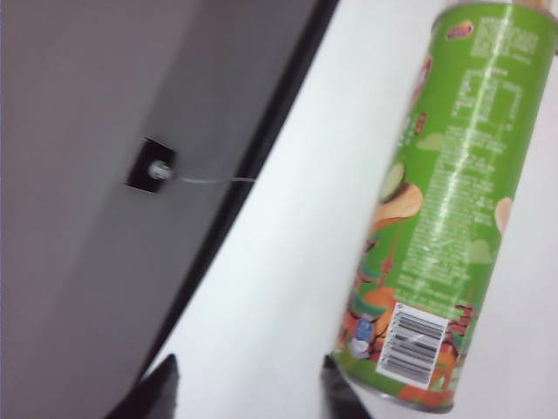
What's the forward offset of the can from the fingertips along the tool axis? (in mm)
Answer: 110 millimetres
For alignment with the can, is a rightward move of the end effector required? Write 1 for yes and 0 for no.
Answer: 1
